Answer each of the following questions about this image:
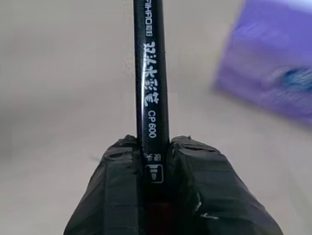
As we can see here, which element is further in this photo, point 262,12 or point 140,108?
point 262,12

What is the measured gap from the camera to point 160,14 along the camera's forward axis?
3.93 inches

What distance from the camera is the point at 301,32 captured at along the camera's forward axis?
0.23 metres

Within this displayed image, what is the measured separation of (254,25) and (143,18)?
0.509ft

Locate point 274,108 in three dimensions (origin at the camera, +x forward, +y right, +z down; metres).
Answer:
(0.253, 0.084, -0.006)

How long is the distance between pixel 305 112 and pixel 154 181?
7.26 inches

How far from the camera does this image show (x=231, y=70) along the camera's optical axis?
0.25 m

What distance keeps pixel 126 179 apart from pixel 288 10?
21.2 cm

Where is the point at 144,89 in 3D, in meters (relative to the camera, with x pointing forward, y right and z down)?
(0.094, -0.003, -0.008)

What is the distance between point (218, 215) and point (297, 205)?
19.1cm

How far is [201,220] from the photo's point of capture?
0.06 meters

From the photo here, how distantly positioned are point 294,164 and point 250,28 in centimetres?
10.0

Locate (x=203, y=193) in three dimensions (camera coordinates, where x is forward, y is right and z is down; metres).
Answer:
(0.067, 0.009, 0.015)

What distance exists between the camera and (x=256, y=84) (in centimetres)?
24.4

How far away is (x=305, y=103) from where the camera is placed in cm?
23.6

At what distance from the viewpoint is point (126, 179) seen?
72mm

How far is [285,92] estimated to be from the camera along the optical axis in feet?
0.78

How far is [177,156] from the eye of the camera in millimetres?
82

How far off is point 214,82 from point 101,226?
0.21 m
